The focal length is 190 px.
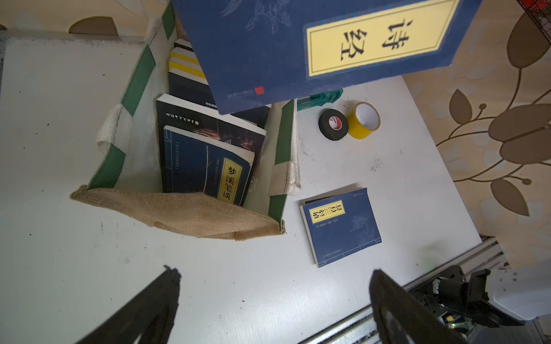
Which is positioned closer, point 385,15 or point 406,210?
point 385,15

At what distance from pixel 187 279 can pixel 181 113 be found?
11.10 inches

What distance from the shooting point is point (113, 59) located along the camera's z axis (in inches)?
17.48

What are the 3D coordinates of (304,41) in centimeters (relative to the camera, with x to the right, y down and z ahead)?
(2.1, -8.4, 13.2)

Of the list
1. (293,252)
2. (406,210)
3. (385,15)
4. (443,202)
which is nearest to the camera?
(385,15)

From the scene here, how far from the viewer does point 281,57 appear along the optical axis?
0.139m

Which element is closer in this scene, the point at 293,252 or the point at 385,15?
the point at 385,15

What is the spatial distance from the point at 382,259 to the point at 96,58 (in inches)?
31.58

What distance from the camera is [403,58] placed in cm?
14.3

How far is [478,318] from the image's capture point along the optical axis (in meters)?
0.375

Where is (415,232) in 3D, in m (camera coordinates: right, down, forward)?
(0.386, 0.157, 0.525)

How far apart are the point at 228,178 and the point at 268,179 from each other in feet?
0.273

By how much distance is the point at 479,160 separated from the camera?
2.009 feet

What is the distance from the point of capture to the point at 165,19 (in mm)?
241

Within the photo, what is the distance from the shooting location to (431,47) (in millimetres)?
138

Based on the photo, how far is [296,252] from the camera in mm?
423

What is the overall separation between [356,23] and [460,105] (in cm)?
76.8

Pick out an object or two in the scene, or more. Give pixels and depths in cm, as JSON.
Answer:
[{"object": "canvas bag", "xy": [179, 211], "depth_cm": 19.9}, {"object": "navy-blue paperback", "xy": [268, 54], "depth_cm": 13.9}]
